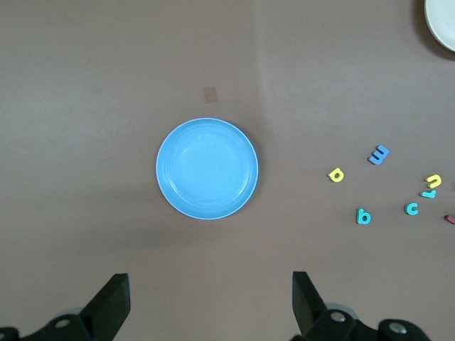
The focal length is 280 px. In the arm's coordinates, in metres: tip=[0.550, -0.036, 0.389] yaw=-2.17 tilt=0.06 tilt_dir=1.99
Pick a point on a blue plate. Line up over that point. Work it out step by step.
Blue plate: at (207, 168)
Where the gripper would land: (231, 177)
Offset right in the picture ≈ -0.046 m
Offset up in the picture ≈ 0.018 m
Picture right, in the arm's axes = (cos(yaw), sin(yaw)) = (cos(-2.17), sin(-2.17)) = (-0.564, -0.826)
Picture up, in the arm's axes = (-sin(yaw), cos(yaw)) = (0.826, -0.564)
Move = offset right × picture right + offset up × picture up = -0.046 × (-0.564, -0.826) + 0.018 × (0.826, -0.564) = (0.041, 0.028) m
Goal = tip + move = (0.550, -0.036) + (0.041, 0.028) = (0.591, -0.008) m
Distance to move = √(0.041² + 0.028²) = 0.050 m
Lined up before the move (within 0.02 m)? 0.050 ≥ 0.02, so no
